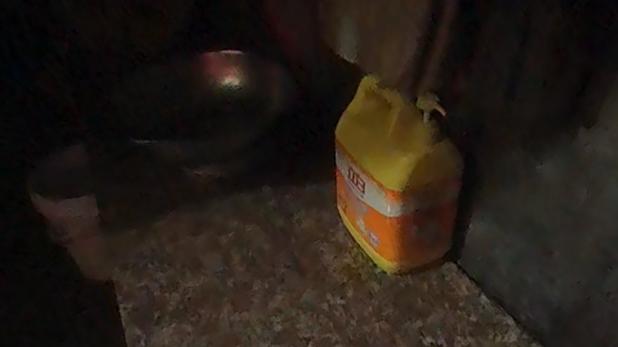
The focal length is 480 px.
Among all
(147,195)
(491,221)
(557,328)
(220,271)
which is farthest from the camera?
(147,195)

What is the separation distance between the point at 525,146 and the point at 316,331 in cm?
38.9

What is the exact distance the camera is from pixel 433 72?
0.693 m

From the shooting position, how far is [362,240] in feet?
2.482

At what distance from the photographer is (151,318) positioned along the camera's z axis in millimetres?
738

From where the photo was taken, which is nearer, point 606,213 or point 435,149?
point 606,213

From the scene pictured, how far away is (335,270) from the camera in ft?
2.597

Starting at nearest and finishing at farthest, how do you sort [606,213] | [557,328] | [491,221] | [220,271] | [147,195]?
[606,213] < [557,328] < [491,221] < [220,271] < [147,195]

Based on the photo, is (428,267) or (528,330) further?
(428,267)

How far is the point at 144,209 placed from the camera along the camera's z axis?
3.754ft

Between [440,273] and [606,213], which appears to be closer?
[606,213]

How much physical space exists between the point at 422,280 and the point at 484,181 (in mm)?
183

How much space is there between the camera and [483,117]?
0.683 meters

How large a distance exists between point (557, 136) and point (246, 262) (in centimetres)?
51.0

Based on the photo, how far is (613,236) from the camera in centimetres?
54.7

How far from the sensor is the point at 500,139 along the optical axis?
0.670 m

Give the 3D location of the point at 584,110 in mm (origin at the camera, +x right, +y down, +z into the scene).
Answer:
(327, -75, 567)

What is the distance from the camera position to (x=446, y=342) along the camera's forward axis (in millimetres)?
668

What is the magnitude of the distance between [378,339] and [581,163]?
0.354 m

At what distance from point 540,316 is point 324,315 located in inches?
11.93

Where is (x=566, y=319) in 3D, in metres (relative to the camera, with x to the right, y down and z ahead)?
(0.337, 0.192, 0.627)

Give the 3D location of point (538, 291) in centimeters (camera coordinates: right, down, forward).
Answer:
(31.7, 16.3, 66.2)

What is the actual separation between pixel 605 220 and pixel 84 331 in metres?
0.887
